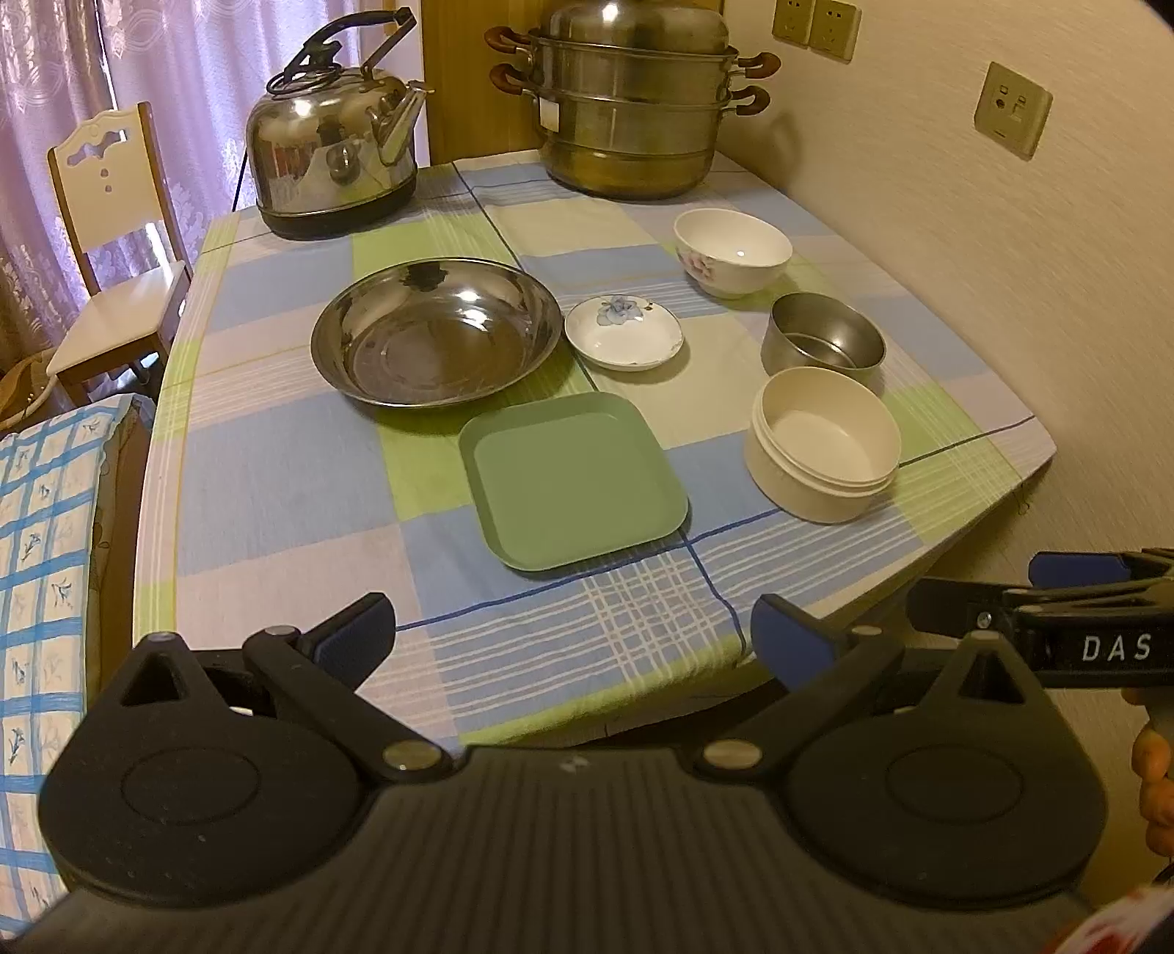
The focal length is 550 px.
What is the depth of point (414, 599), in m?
0.320
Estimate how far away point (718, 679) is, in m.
0.332
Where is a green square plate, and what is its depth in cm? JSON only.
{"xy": [572, 478], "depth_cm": 38.4}
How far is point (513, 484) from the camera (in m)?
0.379
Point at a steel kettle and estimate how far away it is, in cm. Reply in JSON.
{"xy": [332, 164], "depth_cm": 53.6}
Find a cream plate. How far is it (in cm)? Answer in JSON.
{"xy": [625, 332], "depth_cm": 49.2}
